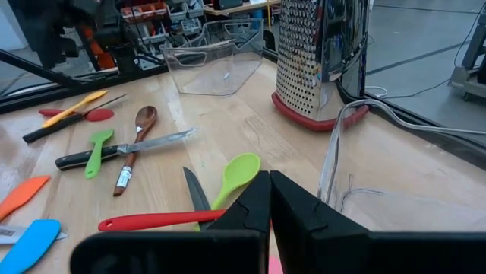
Is it true that the orange spatula at (27, 189) is anywhere but the right half of the image? Answer: Yes
If the green utensil at (103, 135) and the orange spatula at (27, 189) were accidentally swapped, on which side of the orange spatula at (27, 189) would the green utensil at (103, 135) then be, left or right? Answer: Left
Which side of the gripper, from the camera's view, would an incorrect description put the green utensil at (103, 135) on, right or left? Answer: Right
